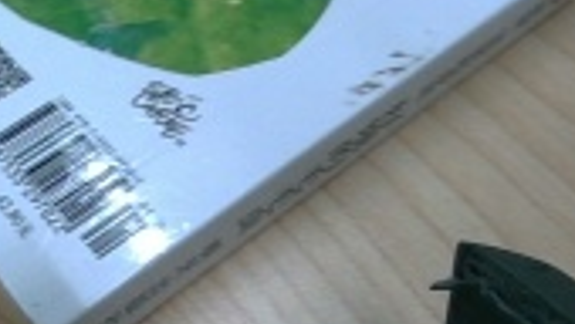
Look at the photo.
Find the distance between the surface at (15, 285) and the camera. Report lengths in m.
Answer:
It's about 0.105 m away.
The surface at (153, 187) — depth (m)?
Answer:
The depth is 0.117 m.
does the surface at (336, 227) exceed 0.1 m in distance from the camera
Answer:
yes
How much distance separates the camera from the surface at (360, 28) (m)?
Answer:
Maybe 0.138 m.
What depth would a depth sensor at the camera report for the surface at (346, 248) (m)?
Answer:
It's roughly 0.130 m from the lens.
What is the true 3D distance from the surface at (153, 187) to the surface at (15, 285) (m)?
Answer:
I'd say 0.027 m.
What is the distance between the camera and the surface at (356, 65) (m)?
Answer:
It's about 0.134 m away.
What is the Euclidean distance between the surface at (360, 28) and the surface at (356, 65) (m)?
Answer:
Just about 0.009 m.
